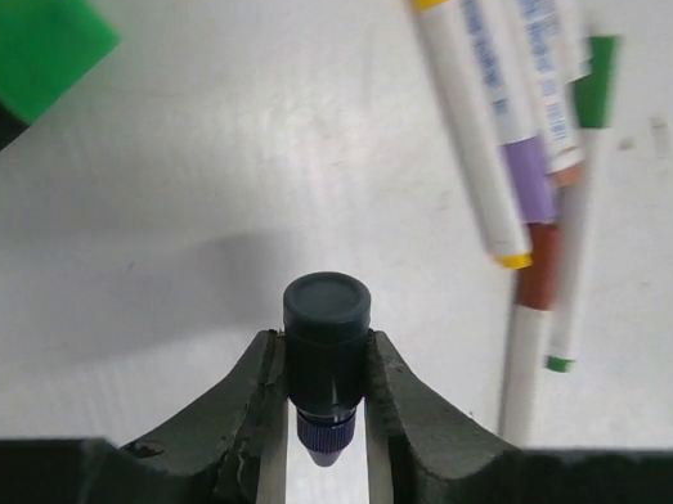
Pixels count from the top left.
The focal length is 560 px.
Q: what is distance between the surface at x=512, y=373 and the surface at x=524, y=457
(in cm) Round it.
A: 19cm
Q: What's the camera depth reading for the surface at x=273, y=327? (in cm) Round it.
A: 18cm
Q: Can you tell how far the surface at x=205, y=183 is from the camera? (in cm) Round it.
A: 16cm
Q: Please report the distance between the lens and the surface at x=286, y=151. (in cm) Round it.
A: 17cm
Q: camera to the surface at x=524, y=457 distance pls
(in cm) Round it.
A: 4cm
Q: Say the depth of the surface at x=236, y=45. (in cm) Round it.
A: 16cm
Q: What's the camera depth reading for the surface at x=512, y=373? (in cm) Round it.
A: 21cm
